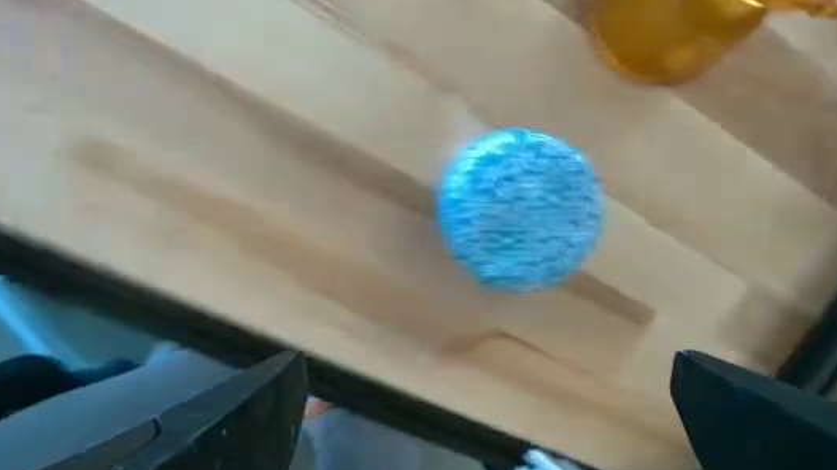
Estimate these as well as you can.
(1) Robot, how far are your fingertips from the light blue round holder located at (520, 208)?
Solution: about 9.3 cm
